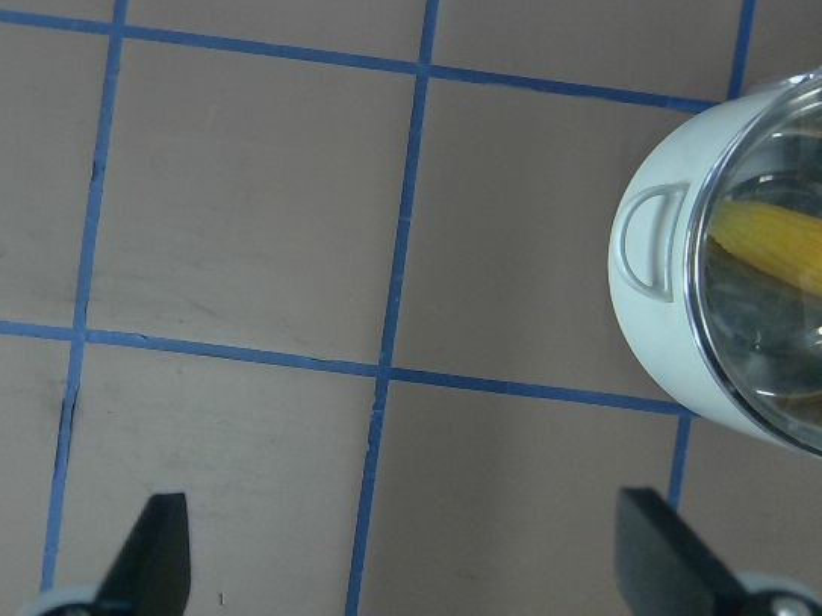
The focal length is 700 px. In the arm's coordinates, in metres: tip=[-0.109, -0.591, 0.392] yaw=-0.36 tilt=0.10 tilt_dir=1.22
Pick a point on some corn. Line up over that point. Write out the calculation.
Corn: at (772, 238)
Going straight down, the gripper lands at: (359, 328)
Error right in the picture ≈ 0.270 m
Error up in the picture ≈ 0.065 m
Picture right, in the arm's axes = (cos(yaw), sin(yaw)) = (cos(-0.36), sin(-0.36)) = (0.936, -0.352)
Picture up, in the arm's axes = (-sin(yaw), cos(yaw)) = (0.352, 0.936)
Move = error right × picture right + error up × picture up = 0.270 × (0.936, -0.352) + 0.065 × (0.352, 0.936) = (0.276, -0.034) m
New position = tip + move = (-0.109, -0.591) + (0.276, -0.034) = (0.167, -0.625) m
Length of the move = √(0.276² + (-0.034)²) = 0.278 m
Lined up before the move (within 0.02 m)? 0.278 ≥ 0.02, so no
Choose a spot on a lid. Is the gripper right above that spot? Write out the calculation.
Lid: at (753, 279)
Going straight down, the gripper lands at: (359, 328)
Error right in the picture ≈ 0.285 m
Error up in the picture ≈ 0.037 m
Picture right, in the arm's axes = (cos(yaw), sin(yaw)) = (cos(-0.36), sin(-0.36)) = (0.936, -0.352)
Picture up, in the arm's axes = (-sin(yaw), cos(yaw)) = (0.352, 0.936)
Move = error right × picture right + error up × picture up = 0.285 × (0.936, -0.352) + 0.037 × (0.352, 0.936) = (0.280, -0.066) m
New position = tip + move = (-0.109, -0.591) + (0.280, -0.066) = (0.171, -0.657) m
Length of the move = √(0.280² + (-0.066)²) = 0.288 m
Lined up (within 0.02 m)? 0.288 ≥ 0.02, so no
